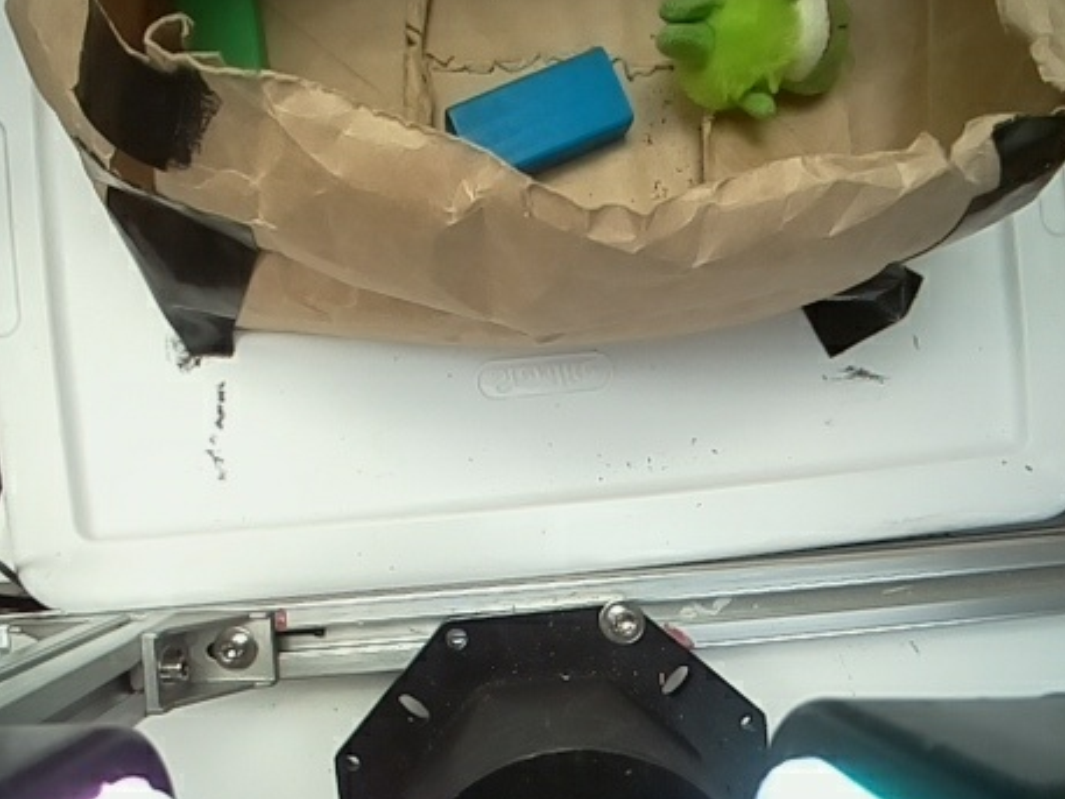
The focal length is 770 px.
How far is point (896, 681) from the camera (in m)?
0.274
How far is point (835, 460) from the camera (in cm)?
27.8
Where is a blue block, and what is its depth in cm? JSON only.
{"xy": [541, 110], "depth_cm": 27.4}
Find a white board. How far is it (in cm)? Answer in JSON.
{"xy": [553, 450], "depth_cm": 28.3}
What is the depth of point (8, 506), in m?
0.290
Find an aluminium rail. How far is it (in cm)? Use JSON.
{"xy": [786, 611], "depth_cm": 27.6}
